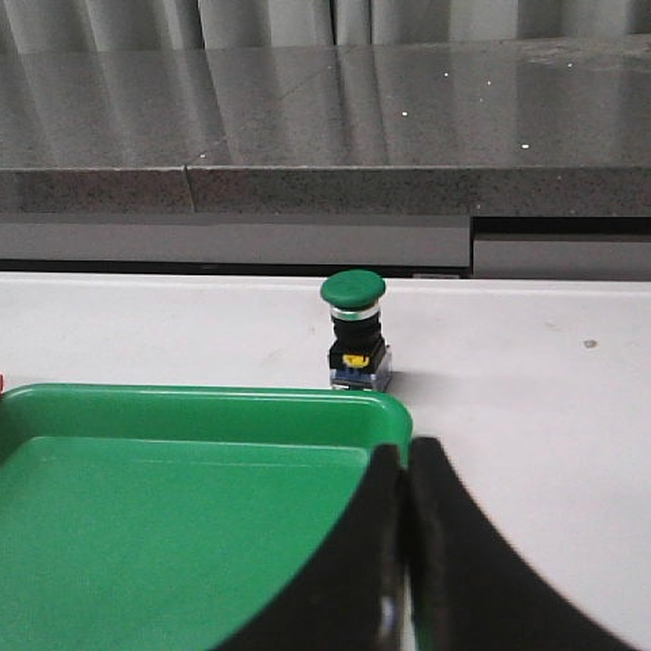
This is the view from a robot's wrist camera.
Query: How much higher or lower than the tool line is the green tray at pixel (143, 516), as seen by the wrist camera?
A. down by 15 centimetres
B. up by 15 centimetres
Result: A. down by 15 centimetres
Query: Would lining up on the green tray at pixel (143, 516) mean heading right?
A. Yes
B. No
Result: B. No
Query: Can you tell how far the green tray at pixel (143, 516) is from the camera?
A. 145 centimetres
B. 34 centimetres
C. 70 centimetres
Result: B. 34 centimetres
